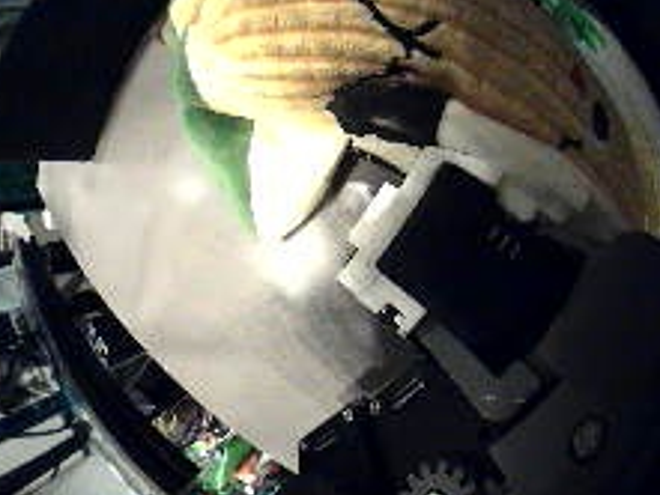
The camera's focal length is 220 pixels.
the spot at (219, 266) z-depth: 5 inches
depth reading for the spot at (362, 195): 4 inches
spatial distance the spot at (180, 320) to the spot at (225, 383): 2 inches
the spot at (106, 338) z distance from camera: 6 inches
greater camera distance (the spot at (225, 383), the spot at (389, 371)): The spot at (225, 383)
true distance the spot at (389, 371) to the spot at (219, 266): 4 inches
